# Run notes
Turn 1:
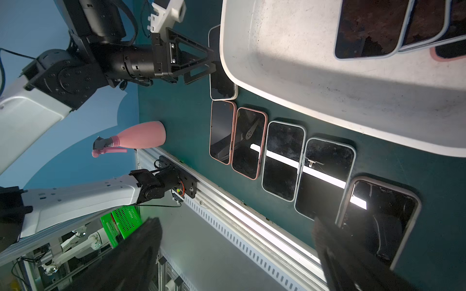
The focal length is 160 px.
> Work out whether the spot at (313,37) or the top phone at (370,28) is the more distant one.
The spot at (313,37).
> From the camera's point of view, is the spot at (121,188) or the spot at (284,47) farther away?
The spot at (121,188).
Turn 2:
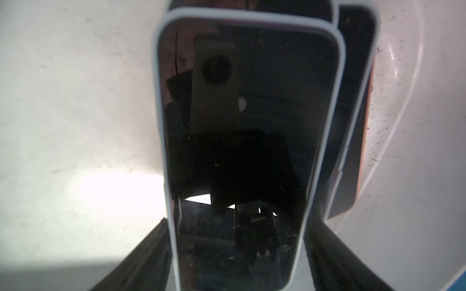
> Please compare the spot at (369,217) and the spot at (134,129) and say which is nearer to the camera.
The spot at (134,129).
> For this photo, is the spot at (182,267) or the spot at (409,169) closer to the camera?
The spot at (182,267).
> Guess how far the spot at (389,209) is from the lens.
Approximately 139 millimeters.
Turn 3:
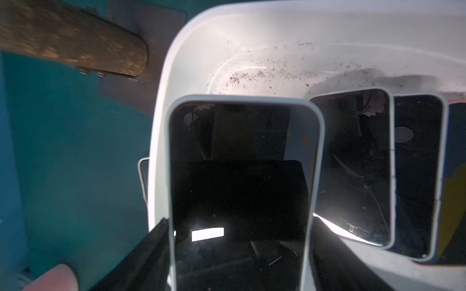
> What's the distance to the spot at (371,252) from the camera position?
Approximately 190 millimeters.
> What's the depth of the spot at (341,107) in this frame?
Approximately 168 millimeters.
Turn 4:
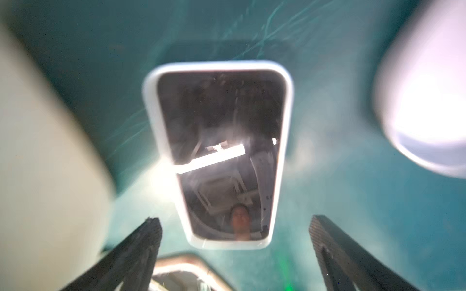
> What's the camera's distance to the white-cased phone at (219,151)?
Approximately 114 millimeters.
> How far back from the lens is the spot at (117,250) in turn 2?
Approximately 119 millimeters.
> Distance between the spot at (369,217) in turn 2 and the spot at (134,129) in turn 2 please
Approximately 205 millimeters.
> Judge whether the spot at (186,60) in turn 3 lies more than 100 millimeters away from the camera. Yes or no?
Yes.
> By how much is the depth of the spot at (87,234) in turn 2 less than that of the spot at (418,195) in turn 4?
26 millimeters.
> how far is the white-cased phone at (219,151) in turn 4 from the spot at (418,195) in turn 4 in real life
Approximately 165 millimeters.
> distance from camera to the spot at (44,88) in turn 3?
Approximately 328 millimeters.
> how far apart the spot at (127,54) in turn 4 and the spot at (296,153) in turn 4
Approximately 115 millimeters.
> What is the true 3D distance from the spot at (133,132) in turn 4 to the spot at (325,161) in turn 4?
Approximately 135 millimeters.
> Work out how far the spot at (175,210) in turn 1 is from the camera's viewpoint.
Approximately 622 millimeters.
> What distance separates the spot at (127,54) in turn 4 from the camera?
Approximately 86 millimeters.
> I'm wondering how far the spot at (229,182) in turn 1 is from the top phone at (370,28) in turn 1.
Approximately 378 millimeters.
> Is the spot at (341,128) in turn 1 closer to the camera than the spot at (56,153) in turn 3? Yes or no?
Yes.
